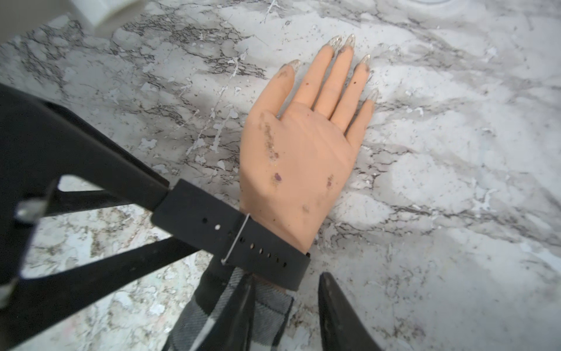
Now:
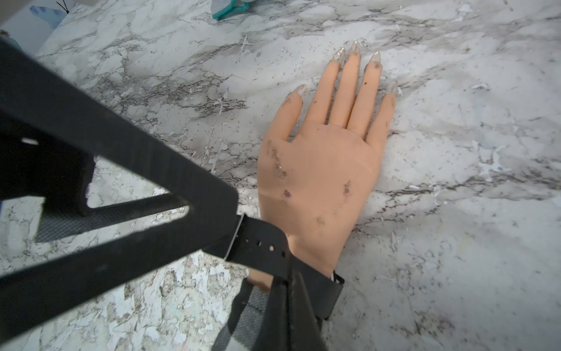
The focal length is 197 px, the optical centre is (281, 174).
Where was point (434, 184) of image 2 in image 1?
[433, 208]
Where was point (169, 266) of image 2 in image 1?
[152, 231]
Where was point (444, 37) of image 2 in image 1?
[469, 73]
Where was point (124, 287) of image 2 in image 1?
[92, 242]
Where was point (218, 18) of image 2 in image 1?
out of view
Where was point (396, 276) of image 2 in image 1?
[386, 284]
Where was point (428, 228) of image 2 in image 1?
[421, 247]
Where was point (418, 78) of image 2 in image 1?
[440, 104]
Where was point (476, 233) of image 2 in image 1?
[458, 259]
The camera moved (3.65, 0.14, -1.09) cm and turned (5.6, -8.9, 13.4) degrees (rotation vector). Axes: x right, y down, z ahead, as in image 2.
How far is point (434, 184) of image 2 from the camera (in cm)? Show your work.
In image 1: (433, 208)
Lens distortion: small
Without the rotation = (433, 208) rotated by (-5.6, 8.9, -13.4) degrees = (499, 188)
Parallax in x = 499 - 434 = 65 px
Pixels from centre = 499 - 281 = 218 px
Depth = (focal length × move right - pixels from centre × move ahead) / parallax = (197 × 3.65 - 218 × (-1.09)) / 65 = (719.05 - (-237.62)) / 65 = 956.67 / 65 = 14.7 cm
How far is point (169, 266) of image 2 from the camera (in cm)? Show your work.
In image 1: (152, 231)
Lens distortion: small, but non-square pixels can throw off triangulation
Depth ≈ 17.7 cm
